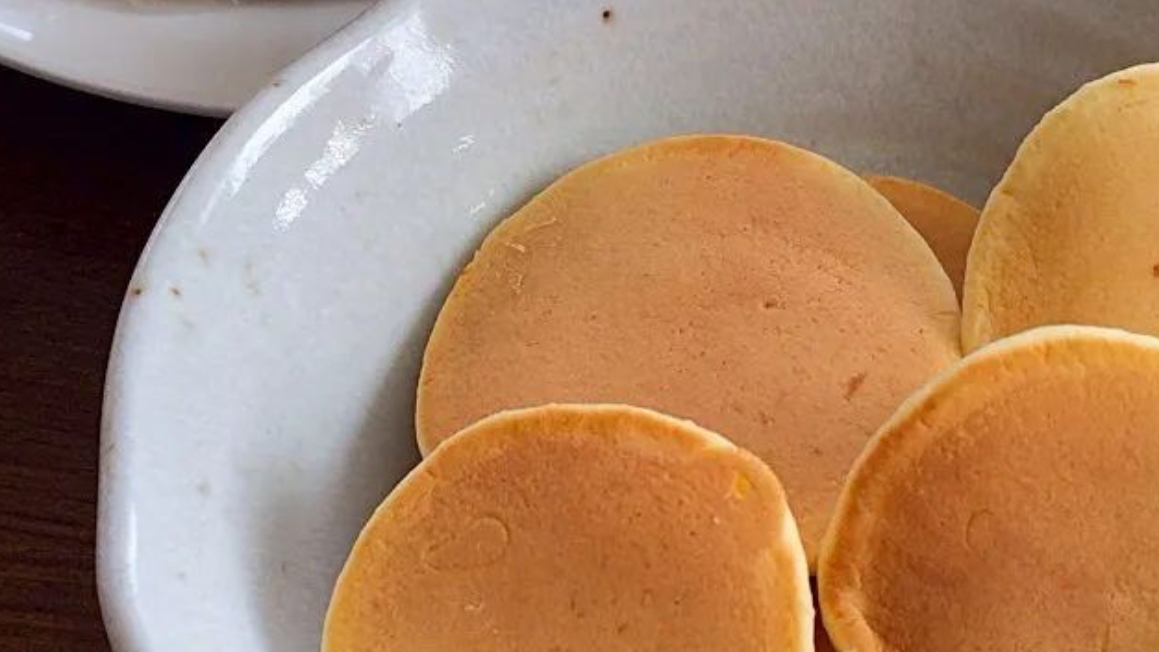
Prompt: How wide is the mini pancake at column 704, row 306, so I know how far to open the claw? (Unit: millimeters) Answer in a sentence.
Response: Side to side, the width of the mini pancake at column 704, row 306 is about 72 millimeters.

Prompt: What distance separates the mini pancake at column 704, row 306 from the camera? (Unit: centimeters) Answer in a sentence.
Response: In this image, the depth of the mini pancake at column 704, row 306 is roughly 36.2 centimeters.

